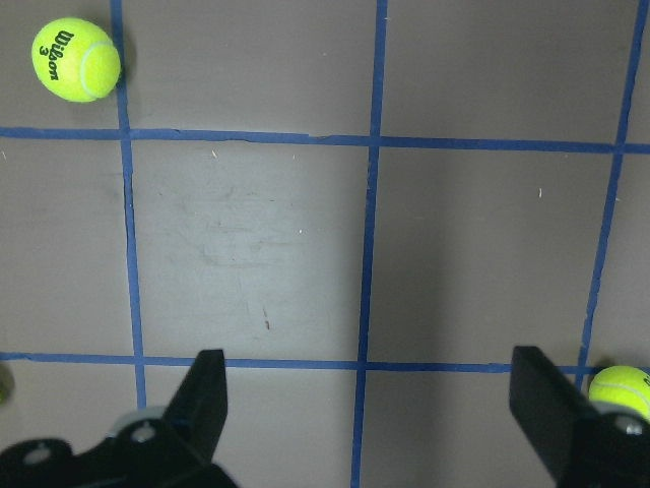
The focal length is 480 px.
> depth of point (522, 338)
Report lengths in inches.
20.1 inches
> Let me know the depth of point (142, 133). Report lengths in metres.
0.453 metres
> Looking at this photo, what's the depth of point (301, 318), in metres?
0.500 metres
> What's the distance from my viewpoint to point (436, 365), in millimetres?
516 millimetres
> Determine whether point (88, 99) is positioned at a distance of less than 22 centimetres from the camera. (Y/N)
N
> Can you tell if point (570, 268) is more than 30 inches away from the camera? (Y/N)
N
